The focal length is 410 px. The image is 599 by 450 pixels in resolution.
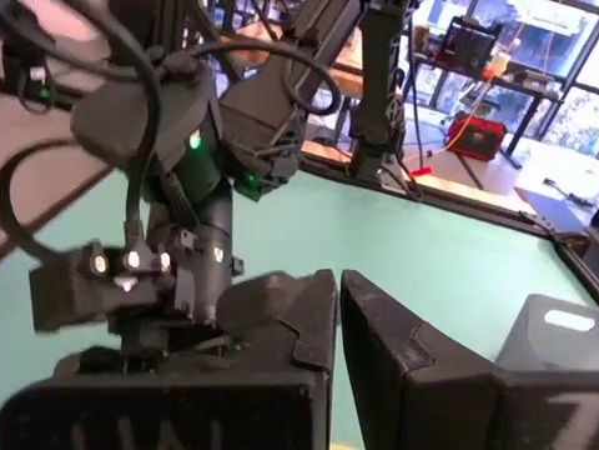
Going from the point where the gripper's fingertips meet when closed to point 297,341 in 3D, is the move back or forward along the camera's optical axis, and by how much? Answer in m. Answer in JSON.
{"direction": "back", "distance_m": 0.041}

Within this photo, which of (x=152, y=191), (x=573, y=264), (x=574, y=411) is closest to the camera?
(x=574, y=411)

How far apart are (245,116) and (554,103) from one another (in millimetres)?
4399

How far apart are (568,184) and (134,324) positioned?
421.9 centimetres

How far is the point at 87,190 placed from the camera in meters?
0.510

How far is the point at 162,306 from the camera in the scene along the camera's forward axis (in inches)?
8.46

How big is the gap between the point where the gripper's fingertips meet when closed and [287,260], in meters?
0.381

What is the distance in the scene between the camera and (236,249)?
483 mm

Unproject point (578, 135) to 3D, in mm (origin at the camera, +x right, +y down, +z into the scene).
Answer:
(2828, -904, 4024)

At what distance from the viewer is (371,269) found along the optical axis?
51.5 cm

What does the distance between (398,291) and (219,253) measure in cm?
30.1

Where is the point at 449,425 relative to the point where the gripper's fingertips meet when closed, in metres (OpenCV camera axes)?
(0.004, 0.004, -0.065)

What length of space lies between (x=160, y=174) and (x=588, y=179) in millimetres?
4534

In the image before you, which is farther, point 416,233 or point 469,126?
point 469,126

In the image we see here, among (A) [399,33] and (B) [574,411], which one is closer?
(B) [574,411]

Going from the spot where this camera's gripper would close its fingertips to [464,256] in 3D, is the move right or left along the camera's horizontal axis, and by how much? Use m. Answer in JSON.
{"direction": "right", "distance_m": 0.234}

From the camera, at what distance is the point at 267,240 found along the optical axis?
1.686ft

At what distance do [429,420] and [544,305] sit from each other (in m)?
0.431

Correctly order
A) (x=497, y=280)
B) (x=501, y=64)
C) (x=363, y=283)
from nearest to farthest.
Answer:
(x=363, y=283), (x=497, y=280), (x=501, y=64)

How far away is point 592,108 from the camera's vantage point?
3902mm

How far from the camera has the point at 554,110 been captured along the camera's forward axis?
12.552 feet

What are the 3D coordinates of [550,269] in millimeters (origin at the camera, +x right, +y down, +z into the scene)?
(398, 70, 632)

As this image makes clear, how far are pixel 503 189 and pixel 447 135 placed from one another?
0.710m

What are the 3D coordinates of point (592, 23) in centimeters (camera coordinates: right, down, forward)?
(267.3, -184.0, 360.8)

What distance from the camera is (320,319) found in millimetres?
76

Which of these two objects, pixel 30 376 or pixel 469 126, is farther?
pixel 469 126

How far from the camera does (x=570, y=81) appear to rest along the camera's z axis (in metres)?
3.819
